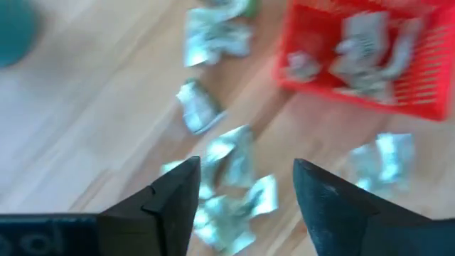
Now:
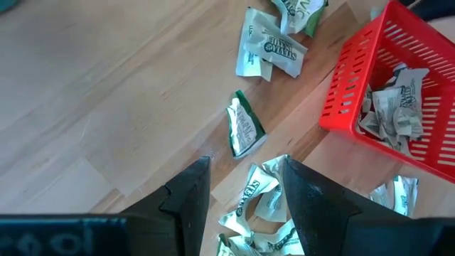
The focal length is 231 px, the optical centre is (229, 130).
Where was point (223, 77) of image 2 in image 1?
[177, 69]
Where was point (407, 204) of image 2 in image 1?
[399, 161]
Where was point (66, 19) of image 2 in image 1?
[59, 53]
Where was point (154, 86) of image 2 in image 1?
[124, 87]
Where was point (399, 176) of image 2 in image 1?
[387, 132]
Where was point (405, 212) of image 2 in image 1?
[398, 170]
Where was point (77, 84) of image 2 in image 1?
[71, 96]
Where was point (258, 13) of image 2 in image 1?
[197, 10]
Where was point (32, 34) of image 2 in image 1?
[41, 68]
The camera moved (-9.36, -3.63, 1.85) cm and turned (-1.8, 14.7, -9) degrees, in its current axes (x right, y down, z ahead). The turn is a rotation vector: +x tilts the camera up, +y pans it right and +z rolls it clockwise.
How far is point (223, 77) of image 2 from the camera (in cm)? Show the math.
Match in image 1: (177, 69)
Lens distortion: small
Corrected for the turn = (177, 69) rotated by (1.8, -14.7, 9) degrees = (121, 42)
Shift in x = 121 - 223 = -102 px
Pixels from centre = 121 - 229 = -108 px
Depth = (focal length * move right - pixels from centre * move ahead) / shift = (231 * (-9.36) - (-108) * 1.85) / (-102) = (-2162.16 - (-199.8)) / (-102) = -1962.36 / (-102) = 19.2 cm
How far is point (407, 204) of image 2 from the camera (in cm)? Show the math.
Match in image 1: (399, 161)
Lens distortion: small
Corrected for the turn = (399, 161) rotated by (1.8, -14.7, 9) degrees = (315, 168)
Shift in x = 315 - 407 = -92 px
Pixels from centre = 315 - 229 = 86 px
Depth = (focal length * move right - pixels from centre * move ahead) / shift = (231 * (-9.36) - 86 * 1.85) / (-92) = (-2162.16 - 159.1) / (-92) = -2321.26 / (-92) = 25.2 cm
